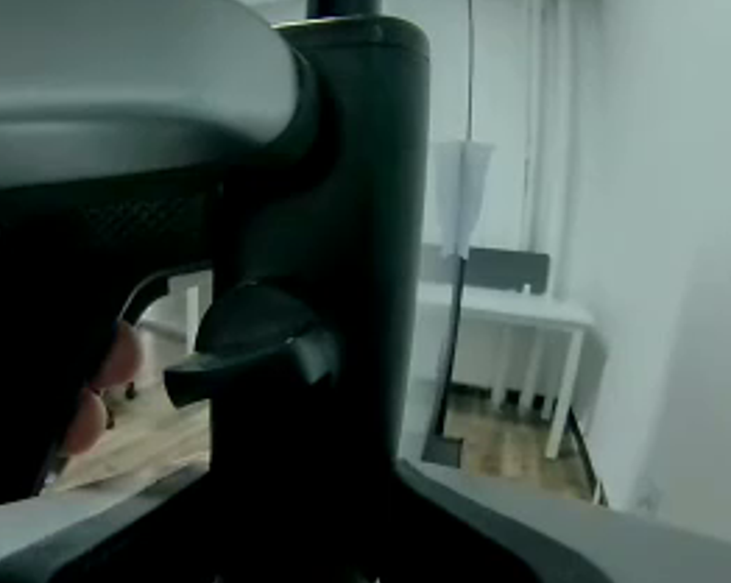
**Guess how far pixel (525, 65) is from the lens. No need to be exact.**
8ft.

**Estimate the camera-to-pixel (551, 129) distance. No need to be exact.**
8ft.

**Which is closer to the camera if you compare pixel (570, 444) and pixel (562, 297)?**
Pixel (570, 444).

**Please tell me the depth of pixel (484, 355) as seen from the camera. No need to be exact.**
9ft.

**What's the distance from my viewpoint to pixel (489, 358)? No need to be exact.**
9ft.

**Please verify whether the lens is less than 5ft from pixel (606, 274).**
No.

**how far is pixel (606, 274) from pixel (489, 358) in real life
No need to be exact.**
3ft.

